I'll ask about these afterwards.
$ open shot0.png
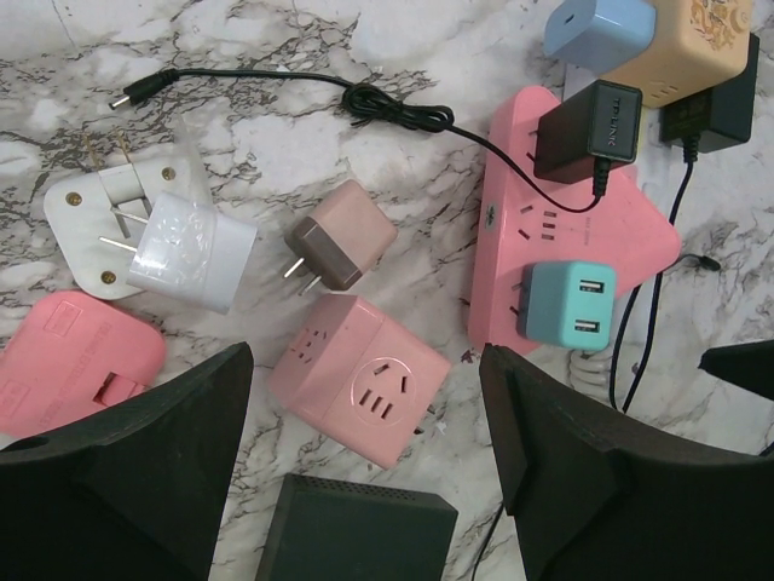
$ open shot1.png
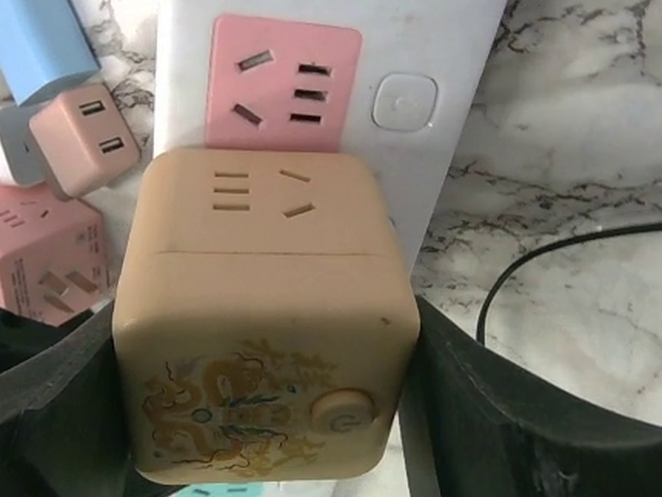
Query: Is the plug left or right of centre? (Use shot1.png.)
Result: left
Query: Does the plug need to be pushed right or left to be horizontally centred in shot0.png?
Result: left
